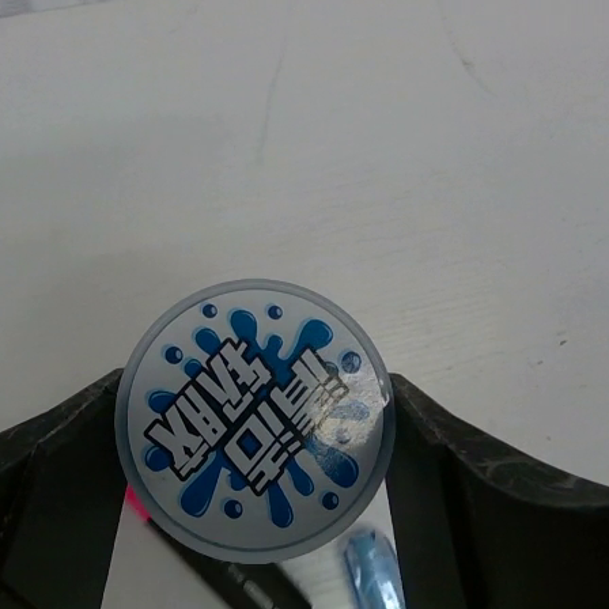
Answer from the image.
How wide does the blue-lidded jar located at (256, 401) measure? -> 2.5 inches
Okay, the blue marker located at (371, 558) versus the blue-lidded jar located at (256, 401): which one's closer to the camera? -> The blue-lidded jar
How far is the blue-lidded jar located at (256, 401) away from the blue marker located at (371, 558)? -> 4.9 inches
